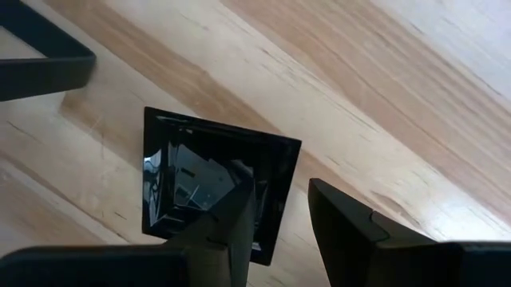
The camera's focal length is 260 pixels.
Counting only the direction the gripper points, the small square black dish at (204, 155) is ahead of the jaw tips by 17 millimeters.
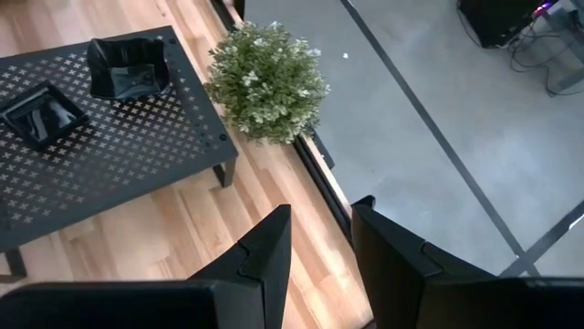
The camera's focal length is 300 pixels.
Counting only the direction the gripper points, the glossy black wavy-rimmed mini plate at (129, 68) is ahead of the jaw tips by 316 millimeters.
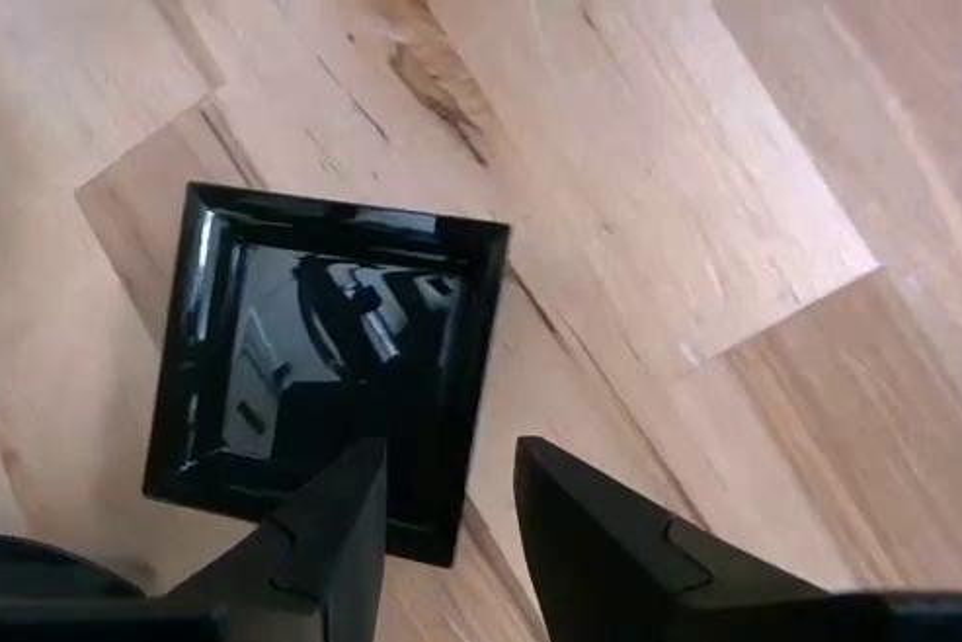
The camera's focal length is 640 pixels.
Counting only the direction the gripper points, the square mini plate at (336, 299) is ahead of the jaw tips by 32 millimeters.
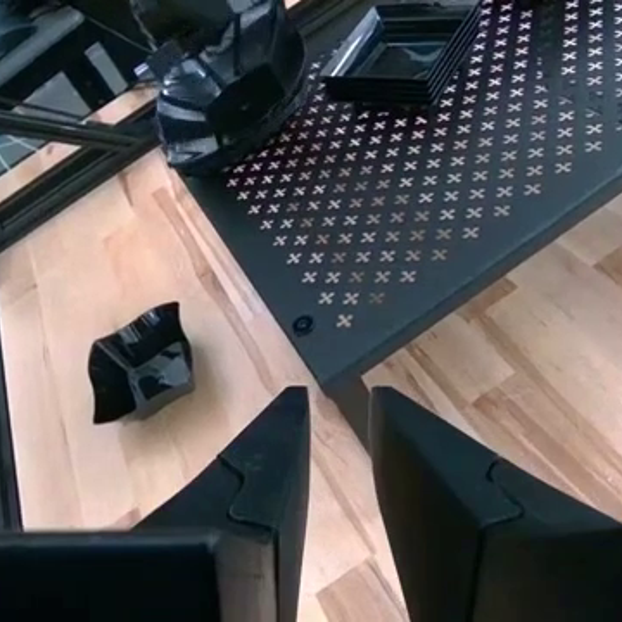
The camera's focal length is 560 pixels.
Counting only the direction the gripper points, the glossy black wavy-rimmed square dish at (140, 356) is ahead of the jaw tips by 312 millimeters.
